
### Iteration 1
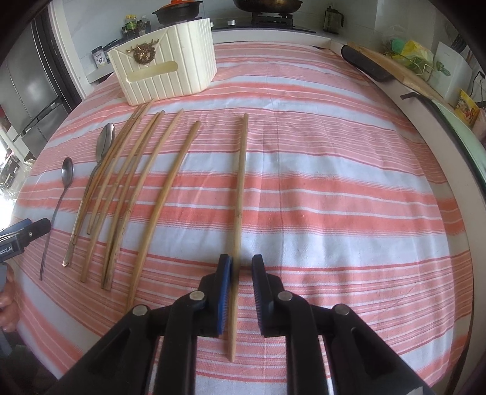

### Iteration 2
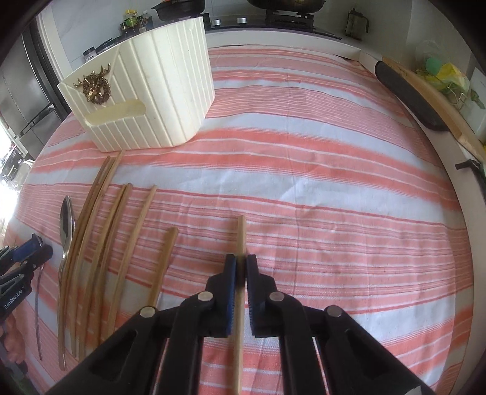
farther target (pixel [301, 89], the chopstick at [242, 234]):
Pixel [301, 89].
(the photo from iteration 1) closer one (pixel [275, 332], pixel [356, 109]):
Pixel [275, 332].
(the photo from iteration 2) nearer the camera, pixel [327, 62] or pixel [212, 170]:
Pixel [212, 170].
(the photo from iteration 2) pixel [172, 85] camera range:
128 mm.
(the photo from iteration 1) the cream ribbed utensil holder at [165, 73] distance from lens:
212 mm.
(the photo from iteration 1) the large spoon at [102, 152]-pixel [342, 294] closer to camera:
Pixel [342, 294].
